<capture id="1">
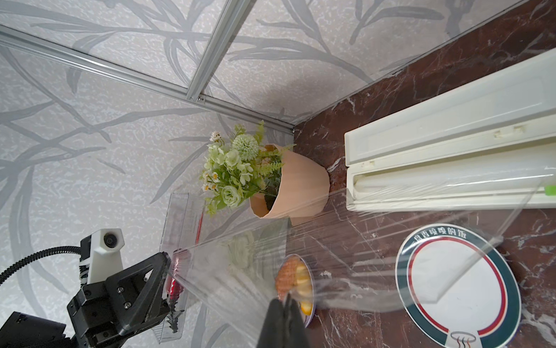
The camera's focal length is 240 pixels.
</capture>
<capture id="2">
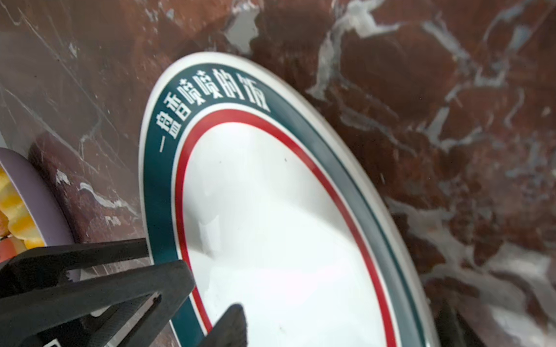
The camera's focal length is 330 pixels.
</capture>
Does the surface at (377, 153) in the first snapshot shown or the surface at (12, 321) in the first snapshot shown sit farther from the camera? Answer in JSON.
{"estimate": "surface at (377, 153) in the first snapshot shown"}
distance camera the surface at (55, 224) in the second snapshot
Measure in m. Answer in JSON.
{"estimate_m": 0.416}
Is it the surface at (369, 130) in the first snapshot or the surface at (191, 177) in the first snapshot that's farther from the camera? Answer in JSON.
{"estimate": "surface at (191, 177) in the first snapshot"}
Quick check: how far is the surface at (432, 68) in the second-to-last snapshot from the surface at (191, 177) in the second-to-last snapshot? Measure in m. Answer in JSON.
{"estimate_m": 0.704}
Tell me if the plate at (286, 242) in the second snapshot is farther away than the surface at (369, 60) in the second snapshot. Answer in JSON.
{"estimate": true}
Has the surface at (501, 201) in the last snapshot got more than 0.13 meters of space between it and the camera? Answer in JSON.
{"estimate": false}
